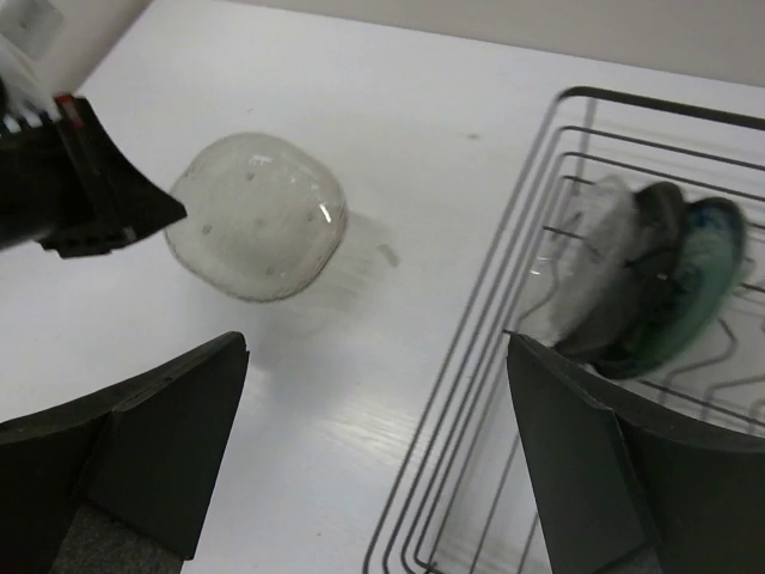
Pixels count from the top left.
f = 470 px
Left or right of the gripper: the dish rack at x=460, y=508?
right

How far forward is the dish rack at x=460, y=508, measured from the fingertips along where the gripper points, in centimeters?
2.1 cm

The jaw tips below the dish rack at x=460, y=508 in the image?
no

